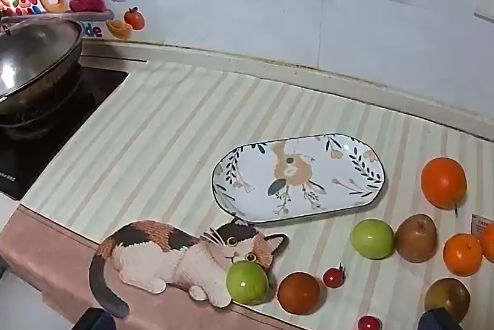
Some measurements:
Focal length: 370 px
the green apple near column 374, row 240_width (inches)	2.4
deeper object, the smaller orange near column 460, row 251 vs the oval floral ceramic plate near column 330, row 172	oval floral ceramic plate
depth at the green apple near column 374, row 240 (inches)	19.2
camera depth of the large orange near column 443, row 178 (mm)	527
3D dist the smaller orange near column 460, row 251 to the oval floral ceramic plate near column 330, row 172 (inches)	9.7
